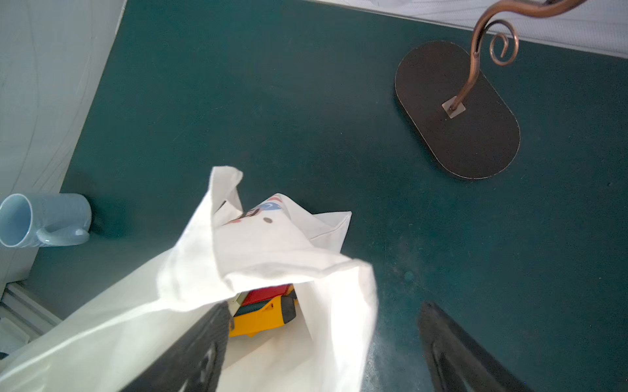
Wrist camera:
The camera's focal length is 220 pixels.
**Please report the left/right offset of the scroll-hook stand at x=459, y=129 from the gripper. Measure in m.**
I'd say 0.210 metres right.

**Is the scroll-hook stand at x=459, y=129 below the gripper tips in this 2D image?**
No.

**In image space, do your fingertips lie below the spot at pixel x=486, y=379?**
No.

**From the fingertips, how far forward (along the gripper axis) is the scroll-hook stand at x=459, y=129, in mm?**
Still 277 millimetres.

